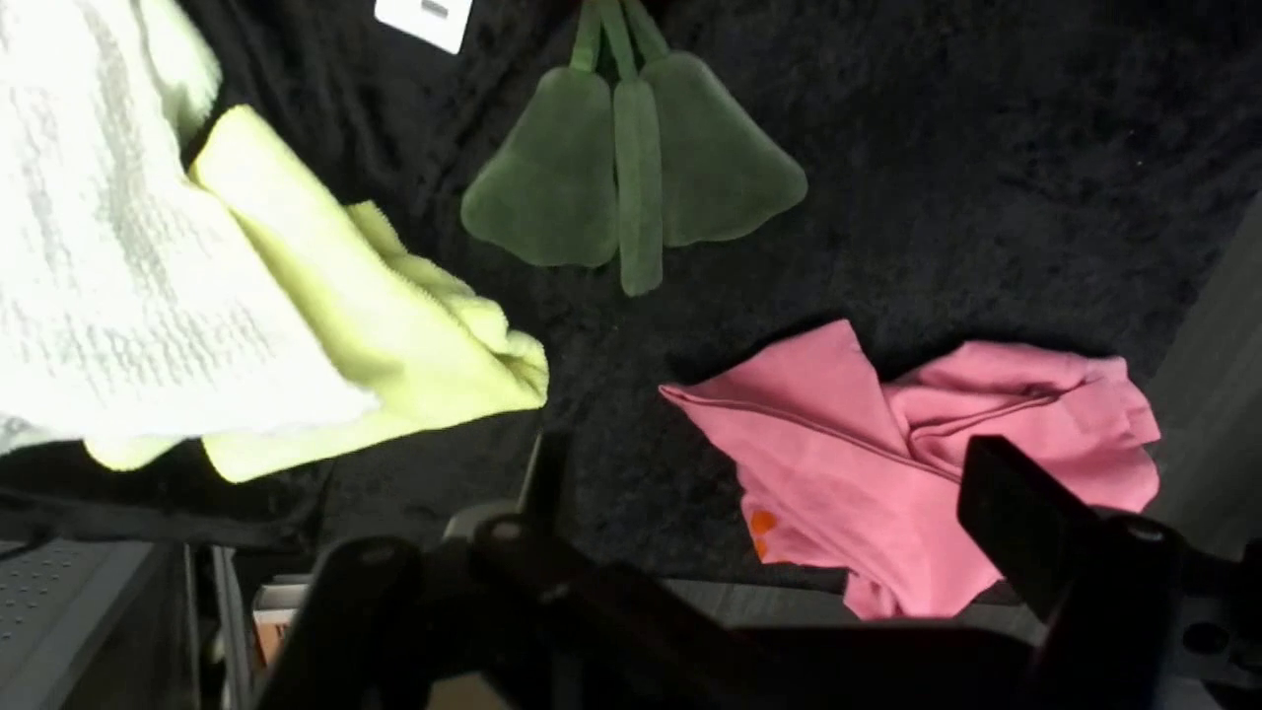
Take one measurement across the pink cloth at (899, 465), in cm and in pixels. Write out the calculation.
Actual size: about 20.6 cm
Edges: (748, 522), (1129, 379)
Apparent size = sqrt((1129 - 748)^2 + (522 - 379)^2) = 407 px
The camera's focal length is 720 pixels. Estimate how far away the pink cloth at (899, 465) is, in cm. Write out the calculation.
Depth = focal length * actual size / apparent size = 720 * 20.6 / 407 = 36.4 cm
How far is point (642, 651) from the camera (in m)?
0.082
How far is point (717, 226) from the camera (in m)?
0.314
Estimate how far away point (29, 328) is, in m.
0.222
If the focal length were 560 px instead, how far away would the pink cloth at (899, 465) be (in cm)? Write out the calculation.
Depth = focal length * actual size / apparent size = 560 * 20.6 / 407 = 28.3 cm
